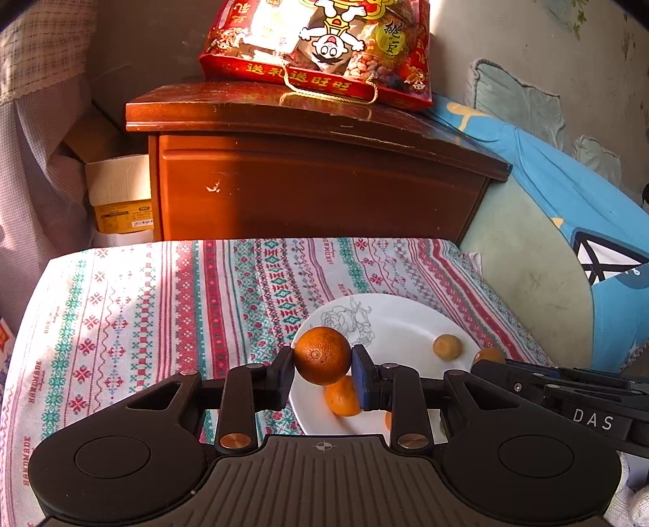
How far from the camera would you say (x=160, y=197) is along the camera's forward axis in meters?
0.30

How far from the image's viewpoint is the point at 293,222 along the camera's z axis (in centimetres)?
35.7

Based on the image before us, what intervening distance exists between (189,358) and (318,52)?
1.494ft

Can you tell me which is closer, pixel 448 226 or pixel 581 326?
pixel 581 326

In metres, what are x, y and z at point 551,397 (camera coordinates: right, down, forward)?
(0.114, 0.059, 0.113)

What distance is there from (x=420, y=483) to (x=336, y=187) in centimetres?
32.8

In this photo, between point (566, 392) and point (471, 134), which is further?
point (471, 134)

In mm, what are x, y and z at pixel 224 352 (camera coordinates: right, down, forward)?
(-83, 60, 234)

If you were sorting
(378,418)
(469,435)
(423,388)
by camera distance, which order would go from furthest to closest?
(378,418)
(423,388)
(469,435)

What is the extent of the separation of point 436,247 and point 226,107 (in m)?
0.34

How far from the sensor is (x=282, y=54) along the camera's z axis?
0.37 metres

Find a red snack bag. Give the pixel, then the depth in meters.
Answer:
(321, 45), 0.364 meters

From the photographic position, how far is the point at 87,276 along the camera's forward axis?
0.25 meters

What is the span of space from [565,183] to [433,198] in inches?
7.48

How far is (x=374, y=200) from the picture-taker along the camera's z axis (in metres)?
0.37

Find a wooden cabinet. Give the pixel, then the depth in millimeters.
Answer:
[316,191], 336 millimeters

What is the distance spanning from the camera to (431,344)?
29.0cm

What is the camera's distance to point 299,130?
269mm

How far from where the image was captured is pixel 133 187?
0.37 metres
